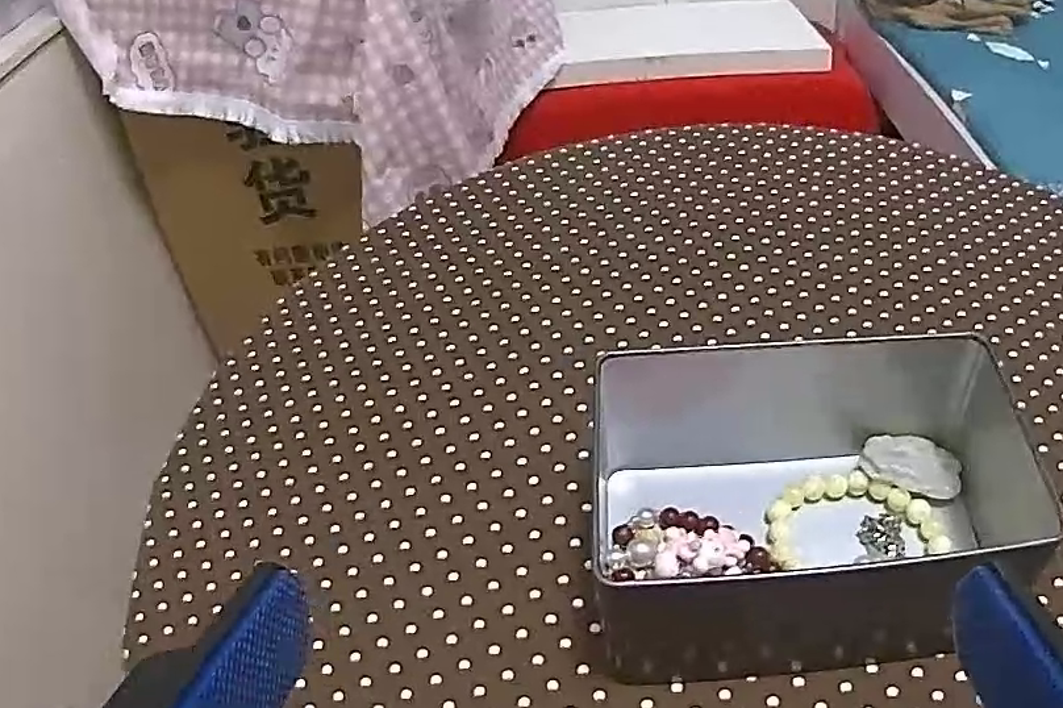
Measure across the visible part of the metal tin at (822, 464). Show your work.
Actual span ≈ 11.7 cm
Opposite edges: (815, 341), (835, 668)
Apparent span = sqrt((835 - 815)^2 + (668 - 341)^2) = 328 px
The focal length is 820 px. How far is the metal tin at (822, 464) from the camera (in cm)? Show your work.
Distance = focal length * actual span / apparent span = 820 * 11.7 / 328 = 29.2 cm
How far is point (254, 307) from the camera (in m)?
1.207
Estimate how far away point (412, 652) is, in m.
0.278
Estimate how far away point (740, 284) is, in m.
0.427
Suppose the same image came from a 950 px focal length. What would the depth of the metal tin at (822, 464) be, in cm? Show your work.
Distance = focal length * actual span / apparent span = 950 * 11.7 / 328 = 33.9 cm
